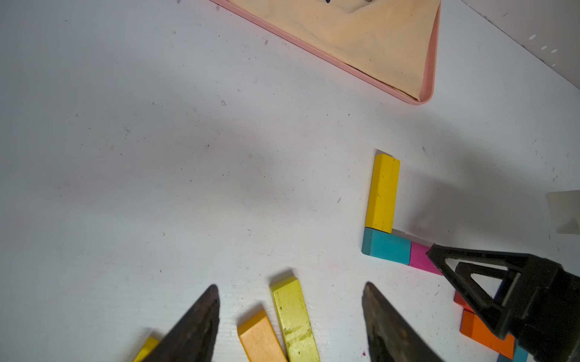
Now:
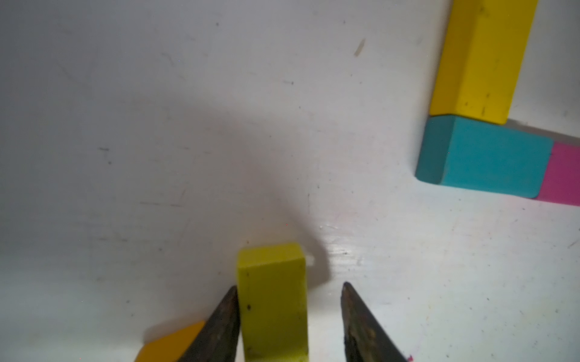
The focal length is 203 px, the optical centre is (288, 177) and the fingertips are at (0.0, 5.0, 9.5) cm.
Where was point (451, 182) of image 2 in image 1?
[375, 255]
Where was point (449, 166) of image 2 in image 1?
[372, 248]
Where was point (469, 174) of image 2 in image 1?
[380, 252]
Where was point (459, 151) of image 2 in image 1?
[375, 242]
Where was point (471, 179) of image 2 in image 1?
[381, 254]
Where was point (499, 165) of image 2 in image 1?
[391, 249]
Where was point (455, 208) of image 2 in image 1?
[379, 268]
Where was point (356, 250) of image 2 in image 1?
[337, 284]
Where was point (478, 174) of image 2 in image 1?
[383, 252]
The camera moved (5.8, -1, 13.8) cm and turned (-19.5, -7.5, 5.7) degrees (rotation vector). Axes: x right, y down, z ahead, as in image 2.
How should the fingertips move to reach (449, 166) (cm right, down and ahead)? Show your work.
In image 1: (372, 248)
Lens distortion: small
Corrected for the turn = (372, 248) rotated by (19.5, 7.5, -5.7) degrees = (403, 168)
Shift in x = 403 - 449 = -46 px
Pixels from centre = 403 - 288 = 115 px
Depth = (focal length · move right - pixels from centre · move ahead) / shift = (203 · 5.8 - 115 · 13.8) / (-46) = (1177.4 - 1587) / (-46) = -409.6 / (-46) = 8.9 cm
Right of the camera = (x - centre x) · depth / focal length = (449 - 288) · 8.9 / 203 = 7.1 cm
Down from the camera = (y - centre y) · depth / focal length = (166 - 177) · 8.9 / 203 = -0.5 cm
Offset = (right, down, depth) - fingertips = (7.1, -0.5, 8.9) - (0.0, 5.0, 9.5) = (7.1, -5.5, -0.6) cm
Between the fingers? no
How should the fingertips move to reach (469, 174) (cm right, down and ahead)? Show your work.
In image 1: (380, 252)
Lens distortion: small
Corrected for the turn = (380, 252) rotated by (19.5, 7.5, -5.7) degrees = (412, 172)
Shift in x = 412 - 469 = -57 px
Pixels from centre = 412 - 288 = 124 px
Depth = (focal length · move right - pixels from centre · move ahead) / shift = (203 · 5.8 - 124 · 13.8) / (-57) = (1177.4 - 1711.2) / (-57) = -533.8 / (-57) = 9.4 cm
Right of the camera = (x - centre x) · depth / focal length = (469 - 288) · 9.4 / 203 = 8.4 cm
Down from the camera = (y - centre y) · depth / focal length = (174 - 177) · 9.4 / 203 = -0.1 cm
Offset = (right, down, depth) - fingertips = (8.4, -0.1, 9.4) - (0.0, 5.0, 9.5) = (8.4, -5.1, -0.1) cm
Between the fingers? no
